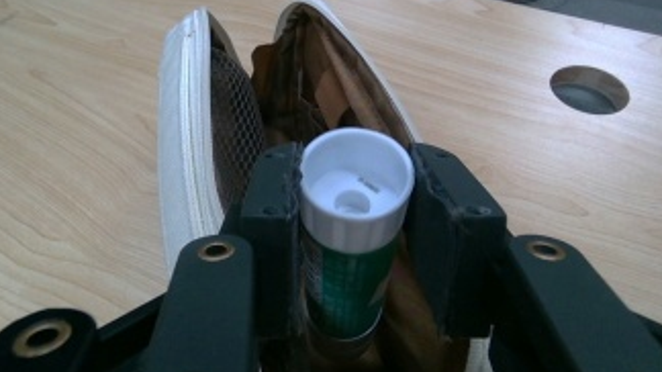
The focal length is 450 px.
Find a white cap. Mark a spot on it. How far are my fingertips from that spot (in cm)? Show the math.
Where the fingertips would meet: at (352, 179), depth ≈ 11.2 cm
White cap: at (356, 164), depth ≈ 10.5 cm
Forward = object depth - fingertip depth = 10.5 - 11.2 = -0.7 cm
Right of the fingertips ≈ 0.0 cm
Down from the fingertips ≈ -0.4 cm
Distance = √(forward² + right² + down²) = √((-0.7)² + 0.0² + (-0.4)²) = 0.8 cm
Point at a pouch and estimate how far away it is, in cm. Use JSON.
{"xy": [313, 90], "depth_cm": 20.9}
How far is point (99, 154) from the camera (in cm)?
29.2
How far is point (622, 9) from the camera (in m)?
1.388
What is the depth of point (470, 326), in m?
0.080
